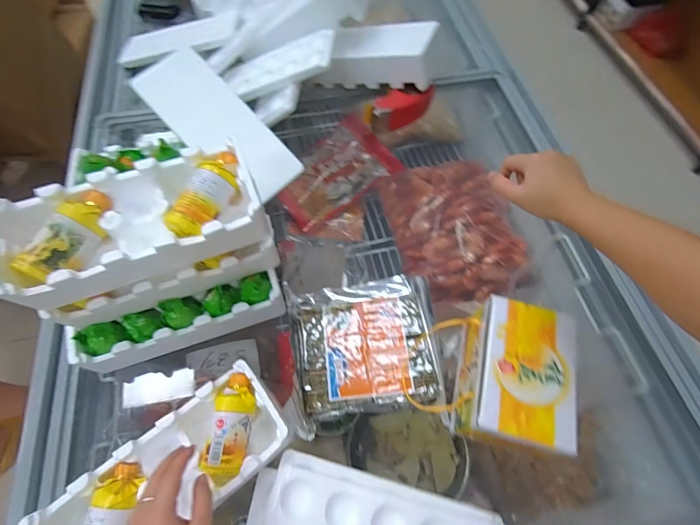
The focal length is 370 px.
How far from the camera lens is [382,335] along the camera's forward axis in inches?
22.00

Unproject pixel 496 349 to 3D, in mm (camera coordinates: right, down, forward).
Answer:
(181, 107, 461)

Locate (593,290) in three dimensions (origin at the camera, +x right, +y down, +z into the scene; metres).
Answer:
(0.446, 0.051, 0.682)

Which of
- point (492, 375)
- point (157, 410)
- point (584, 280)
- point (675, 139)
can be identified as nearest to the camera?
point (492, 375)

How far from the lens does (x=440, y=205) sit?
2.775 feet

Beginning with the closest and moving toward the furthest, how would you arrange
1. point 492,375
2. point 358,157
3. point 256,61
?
point 492,375
point 256,61
point 358,157

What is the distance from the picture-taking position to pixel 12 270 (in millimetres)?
400

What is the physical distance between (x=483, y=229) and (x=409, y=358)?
1.282 ft

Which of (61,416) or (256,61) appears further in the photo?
(256,61)

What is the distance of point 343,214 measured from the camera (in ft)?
3.10

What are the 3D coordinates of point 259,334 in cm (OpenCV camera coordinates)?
(-17.5, 13.9, 72.4)

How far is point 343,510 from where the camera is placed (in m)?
0.44

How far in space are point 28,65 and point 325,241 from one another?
3.196 ft

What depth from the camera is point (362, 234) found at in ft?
3.06

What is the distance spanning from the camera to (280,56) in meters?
0.76

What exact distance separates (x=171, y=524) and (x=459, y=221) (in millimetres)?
676

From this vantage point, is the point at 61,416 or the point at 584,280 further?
the point at 584,280

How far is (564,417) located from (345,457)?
366 millimetres

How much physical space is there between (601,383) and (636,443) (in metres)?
0.10

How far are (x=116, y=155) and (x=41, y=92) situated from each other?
28.11 inches

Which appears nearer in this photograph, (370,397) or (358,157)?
(370,397)

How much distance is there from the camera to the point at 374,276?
0.90 metres

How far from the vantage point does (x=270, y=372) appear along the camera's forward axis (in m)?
0.72
